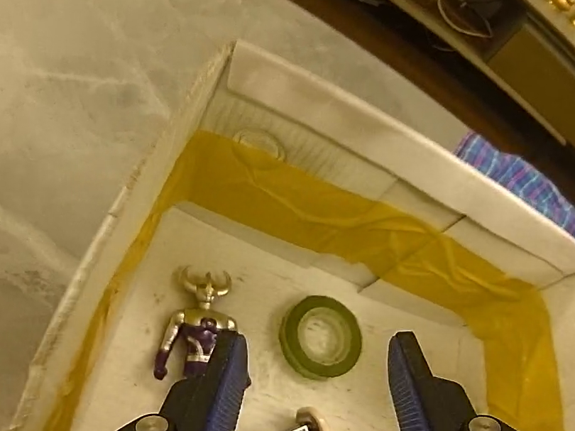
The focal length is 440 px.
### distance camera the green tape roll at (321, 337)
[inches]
9.7 inches from the camera.

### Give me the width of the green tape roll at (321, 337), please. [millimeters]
About 48 millimeters across.

